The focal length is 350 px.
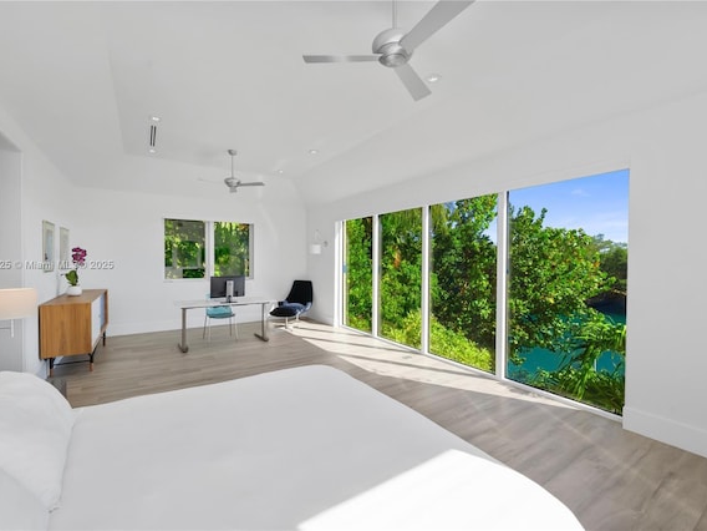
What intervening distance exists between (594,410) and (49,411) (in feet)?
12.9

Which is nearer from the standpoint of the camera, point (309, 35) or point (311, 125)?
point (309, 35)

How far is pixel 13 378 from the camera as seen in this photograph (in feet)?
4.99

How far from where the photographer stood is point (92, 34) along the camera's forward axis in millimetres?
2209

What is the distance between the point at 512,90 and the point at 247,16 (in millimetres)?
2226

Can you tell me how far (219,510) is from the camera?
106 cm

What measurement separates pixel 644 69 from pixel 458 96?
4.55ft

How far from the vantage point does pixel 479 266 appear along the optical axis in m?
4.32

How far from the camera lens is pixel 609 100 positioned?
9.11ft

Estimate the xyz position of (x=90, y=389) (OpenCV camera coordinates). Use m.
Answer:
(-2.72, 1.28, 3.56)

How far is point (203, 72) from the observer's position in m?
2.93

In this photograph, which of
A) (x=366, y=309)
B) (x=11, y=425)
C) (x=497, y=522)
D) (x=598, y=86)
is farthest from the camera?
(x=366, y=309)

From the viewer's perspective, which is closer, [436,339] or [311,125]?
[311,125]

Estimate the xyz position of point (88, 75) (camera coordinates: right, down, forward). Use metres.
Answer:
(-2.02, -1.45, 2.63)

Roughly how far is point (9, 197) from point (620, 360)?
19.2 ft

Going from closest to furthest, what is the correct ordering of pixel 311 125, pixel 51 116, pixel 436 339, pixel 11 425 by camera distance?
pixel 11 425
pixel 51 116
pixel 311 125
pixel 436 339

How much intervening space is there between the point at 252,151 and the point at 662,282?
491 cm

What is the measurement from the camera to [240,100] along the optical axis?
3.47 m

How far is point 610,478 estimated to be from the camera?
86.5 inches

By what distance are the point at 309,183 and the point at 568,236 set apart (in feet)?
15.1

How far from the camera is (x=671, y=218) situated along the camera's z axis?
267 centimetres

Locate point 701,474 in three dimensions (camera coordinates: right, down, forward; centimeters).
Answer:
(227, 136, 226)
